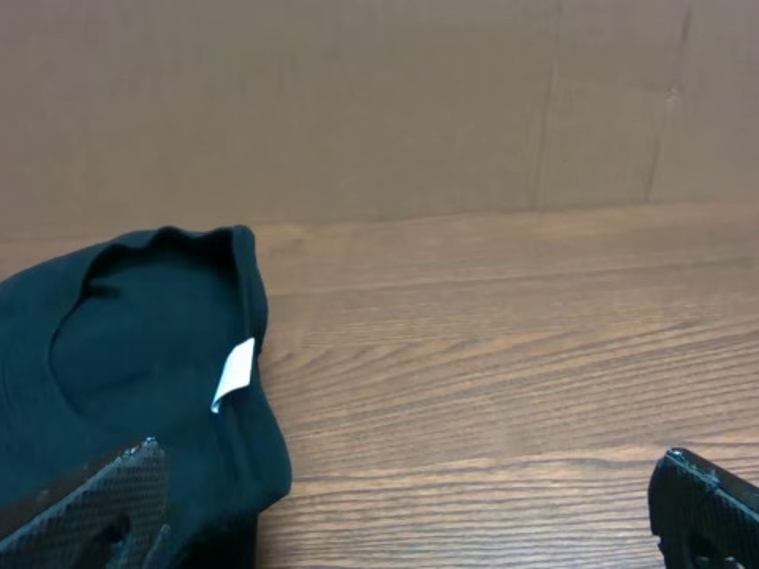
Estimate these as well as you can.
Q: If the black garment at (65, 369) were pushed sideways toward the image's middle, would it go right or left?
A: Right.
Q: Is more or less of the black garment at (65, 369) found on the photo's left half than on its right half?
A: More.
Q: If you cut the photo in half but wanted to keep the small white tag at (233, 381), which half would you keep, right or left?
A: Left.
